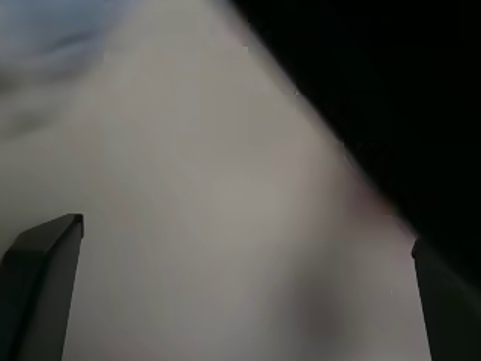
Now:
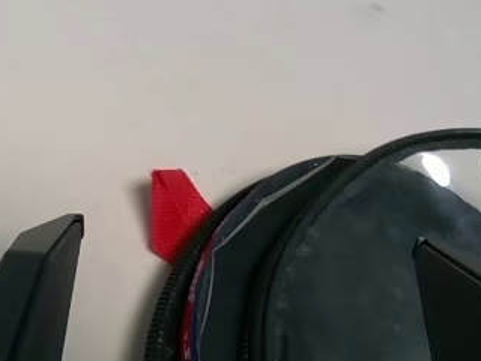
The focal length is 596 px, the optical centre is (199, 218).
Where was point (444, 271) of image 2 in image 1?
on the gripper
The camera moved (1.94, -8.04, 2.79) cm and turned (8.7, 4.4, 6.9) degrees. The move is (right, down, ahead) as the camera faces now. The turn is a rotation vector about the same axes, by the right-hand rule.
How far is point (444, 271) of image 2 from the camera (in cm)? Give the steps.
In image 1: it moves with the camera, so can't triangulate
Depth ≈ 11.3 cm
